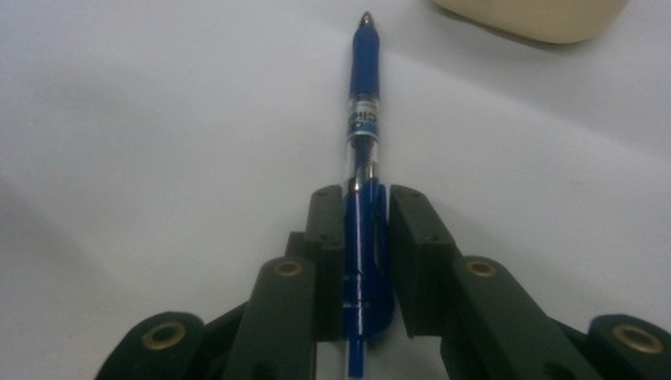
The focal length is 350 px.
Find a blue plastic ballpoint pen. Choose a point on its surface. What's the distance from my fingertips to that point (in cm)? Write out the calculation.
Where the fingertips would meet: at (362, 210), depth: about 11.2 cm
Blue plastic ballpoint pen: at (369, 296), depth: about 8.2 cm
Forward = object depth - fingertip depth = 8.2 - 11.2 = -3.0 cm
Right of the fingertips: about -0.1 cm
Down from the fingertips: about 1.9 cm
Total distance = sqrt(forward^2 + right^2 + down^2) = sqrt((-3.0)^2 + (-0.1)^2 + 1.9^2) = 3.6 cm
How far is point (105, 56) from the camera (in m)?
0.166
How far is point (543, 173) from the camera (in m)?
0.119
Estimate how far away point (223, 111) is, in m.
0.144
